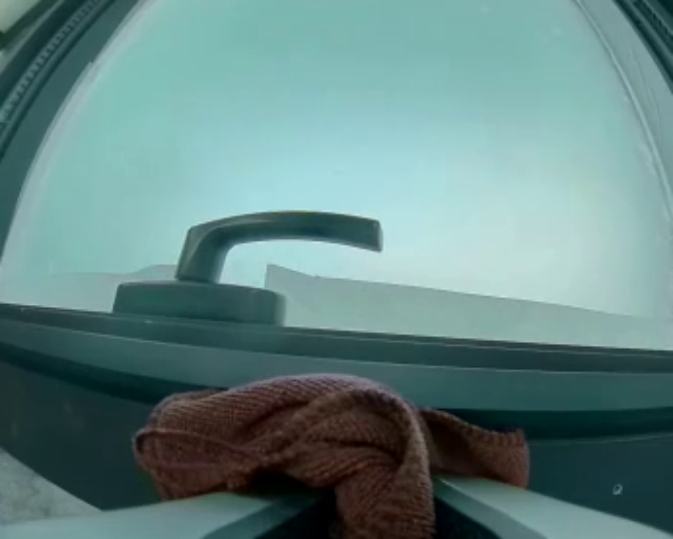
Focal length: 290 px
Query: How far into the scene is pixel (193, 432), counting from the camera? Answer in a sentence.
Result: In camera coordinates, pixel (193, 432) has a depth of 8.5cm.
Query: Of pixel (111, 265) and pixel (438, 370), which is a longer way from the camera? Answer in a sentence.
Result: In terms of distance to the camera, between pixel (111, 265) and pixel (438, 370) the larger belongs to pixel (111, 265).
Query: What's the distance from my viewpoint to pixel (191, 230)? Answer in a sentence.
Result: The z-distance from the camera to pixel (191, 230) is 18.4cm.
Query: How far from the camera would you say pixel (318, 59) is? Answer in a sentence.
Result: The distance between the lens and pixel (318, 59) is 27.4cm.
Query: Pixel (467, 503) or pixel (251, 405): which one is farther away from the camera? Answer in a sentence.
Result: Looking at pixel (467, 503) and pixel (251, 405), the one further back is pixel (251, 405).
